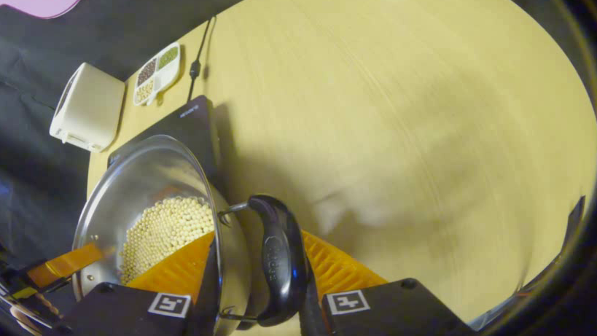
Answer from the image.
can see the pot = Yes.
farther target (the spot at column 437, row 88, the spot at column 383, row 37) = spot at column 383, row 37
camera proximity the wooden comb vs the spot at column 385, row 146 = No wooden comb visible.
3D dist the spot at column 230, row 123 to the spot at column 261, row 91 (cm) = 7.4
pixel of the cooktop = column 194, row 121
